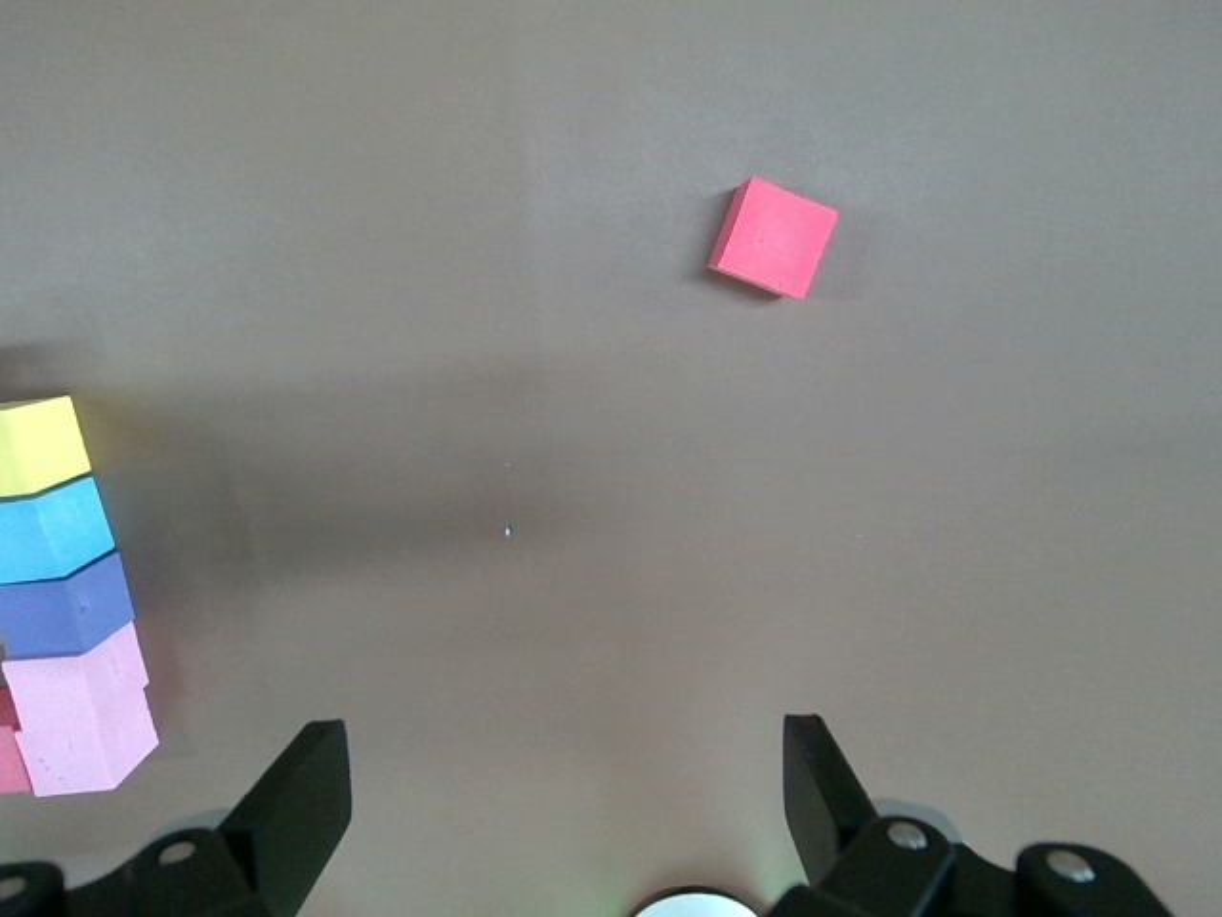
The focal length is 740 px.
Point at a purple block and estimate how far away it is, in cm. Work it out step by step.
Pixel: (65, 616)
Endpoints: (55, 579), (77, 654)
Apparent size = sqrt((77 - 55)^2 + (654 - 579)^2) = 78 px
Real size ≈ 6.0 cm
Distance from the camera = focal length * real size / apparent size = 740 * 6.0 / 78 = 56.9 cm
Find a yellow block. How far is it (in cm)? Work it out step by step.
Pixel: (44, 453)
Endpoints: (35, 402), (46, 487)
Apparent size = sqrt((46 - 35)^2 + (487 - 402)^2) = 86 px
Real size ≈ 6.2 cm
Distance from the camera = focal length * real size / apparent size = 740 * 6.2 / 86 = 53.3 cm
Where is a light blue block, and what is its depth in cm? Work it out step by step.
Pixel: (58, 530)
Endpoints: (38, 496), (61, 575)
Apparent size = sqrt((61 - 38)^2 + (575 - 496)^2) = 82 px
Real size ≈ 5.9 cm
Distance from the camera = focal length * real size / apparent size = 740 * 5.9 / 82 = 53.2 cm
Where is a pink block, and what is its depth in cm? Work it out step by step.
Pixel: (774, 237)
Endpoints: (726, 220), (820, 257)
Apparent size = sqrt((820 - 726)^2 + (257 - 220)^2) = 101 px
Real size ≈ 6.5 cm
Distance from the camera = focal length * real size / apparent size = 740 * 6.5 / 101 = 47.6 cm
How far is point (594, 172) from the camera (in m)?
0.516
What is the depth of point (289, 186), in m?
0.520
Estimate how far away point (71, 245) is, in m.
0.531
